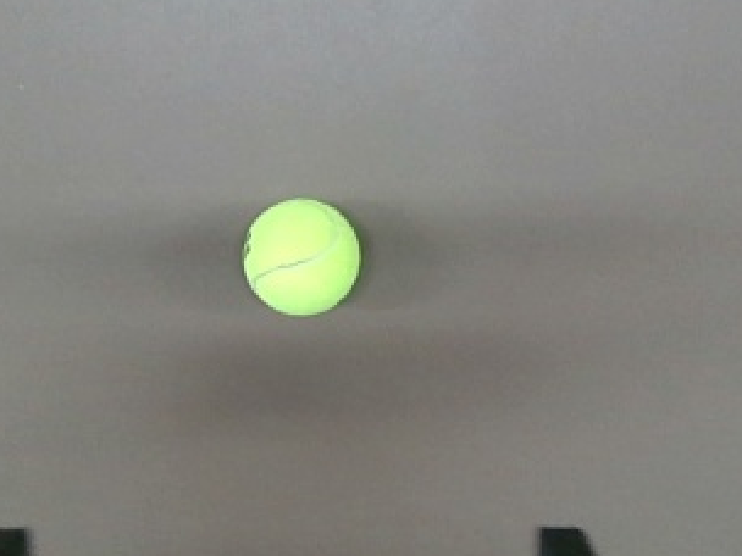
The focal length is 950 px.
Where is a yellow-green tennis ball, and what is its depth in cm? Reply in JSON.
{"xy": [301, 242], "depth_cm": 50.0}
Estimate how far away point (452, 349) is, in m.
0.567
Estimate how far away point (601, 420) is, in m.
0.572
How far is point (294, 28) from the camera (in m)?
0.538
